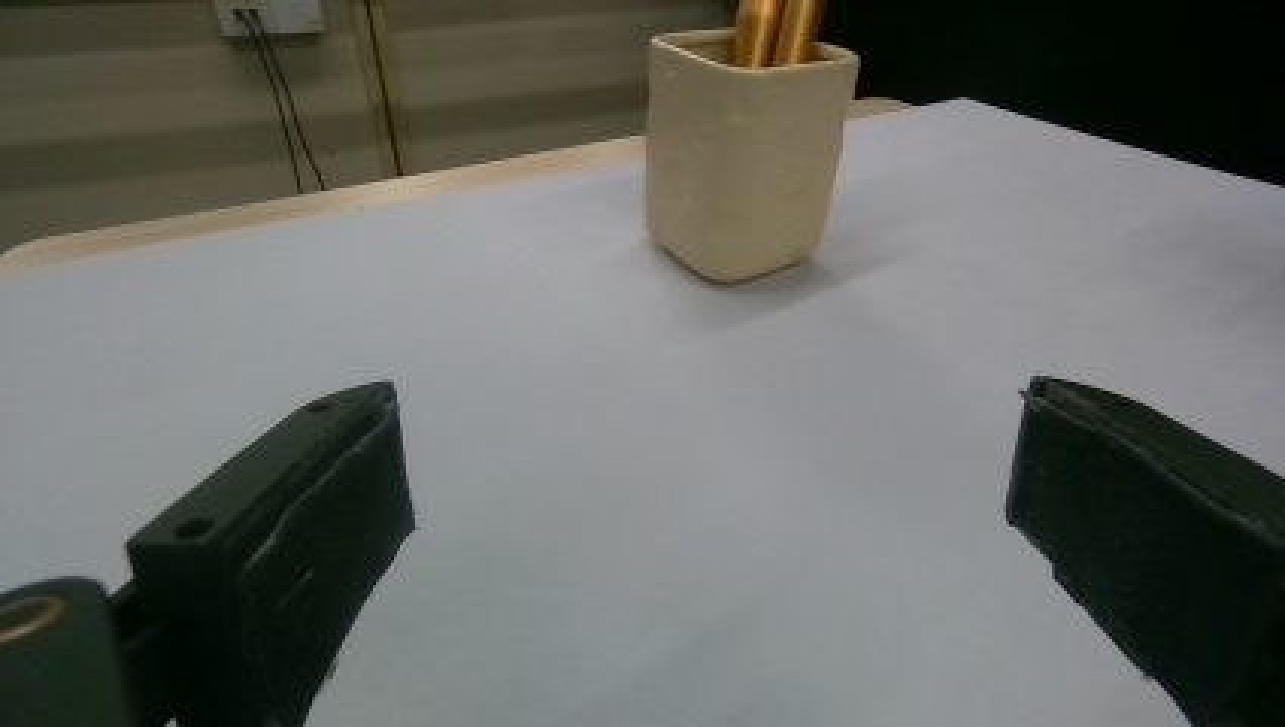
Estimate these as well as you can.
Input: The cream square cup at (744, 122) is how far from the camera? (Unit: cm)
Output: 28.9 centimetres
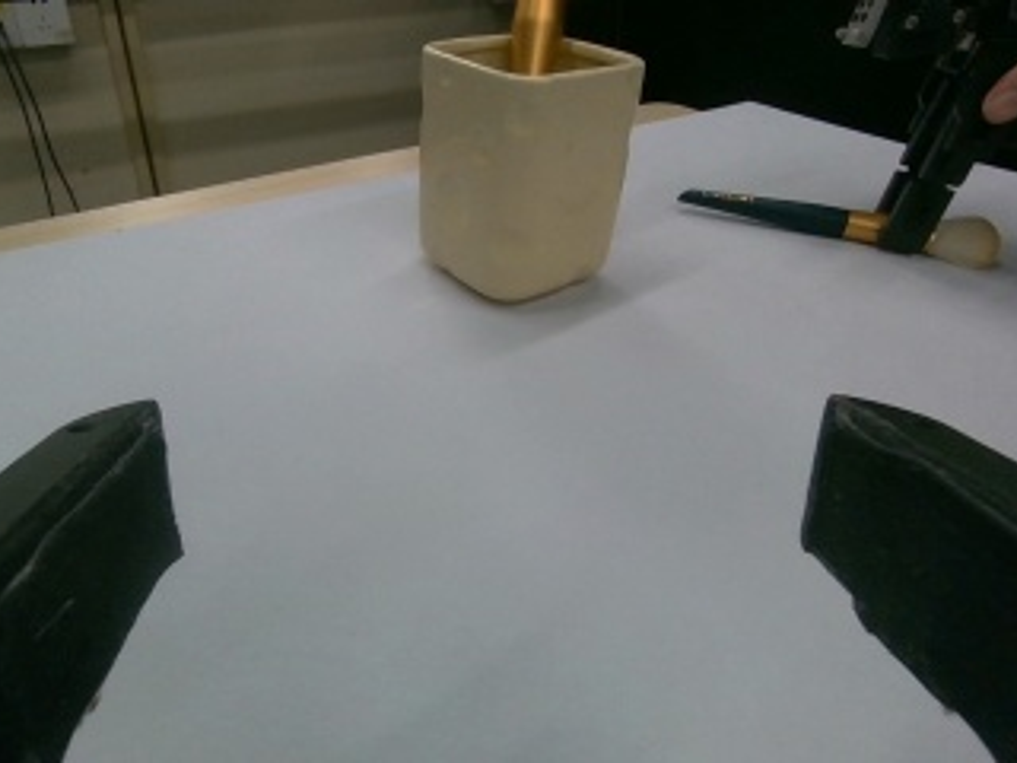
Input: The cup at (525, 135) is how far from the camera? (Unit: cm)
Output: 28.6 centimetres
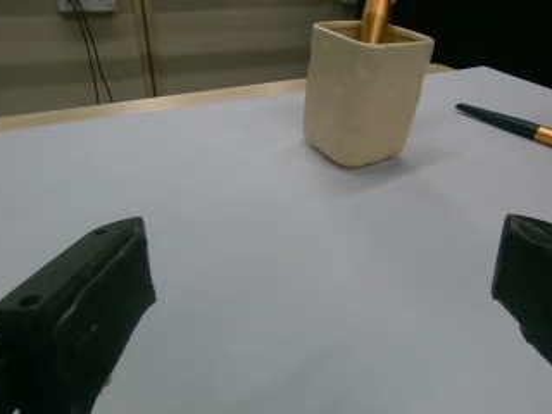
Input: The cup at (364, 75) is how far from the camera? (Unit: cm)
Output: 28.2 centimetres
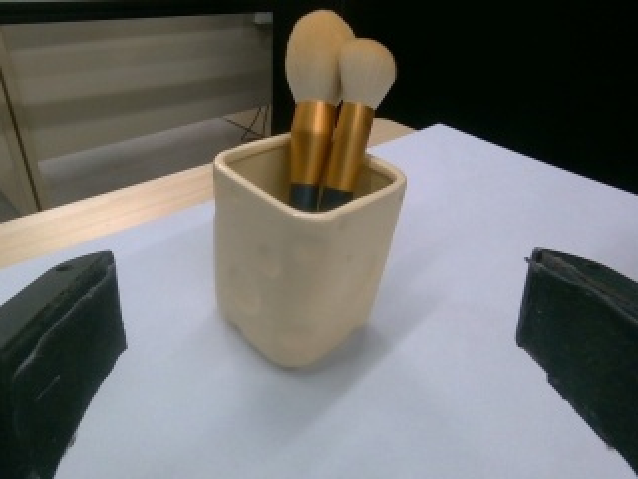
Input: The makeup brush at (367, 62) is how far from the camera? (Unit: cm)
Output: 21.9 centimetres
